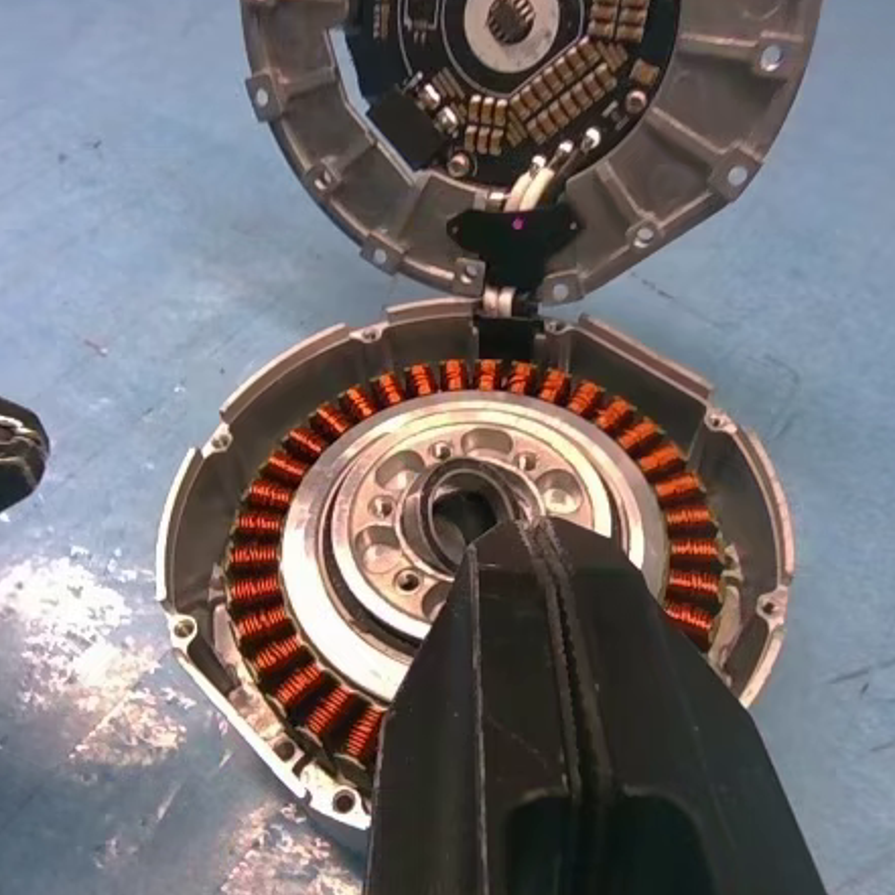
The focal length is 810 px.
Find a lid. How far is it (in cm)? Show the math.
Location: (593, 110)
Endpoints: (277, 135), (774, 135)
Apparent span = 774 - 277 = 497 px
True span ≈ 8.6 cm
Depth = focal length × true span / apparent span = 810 × 8.6 / 497 = 14.0 cm
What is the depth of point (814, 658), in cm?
14.3
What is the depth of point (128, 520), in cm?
16.6
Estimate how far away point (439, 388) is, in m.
0.150
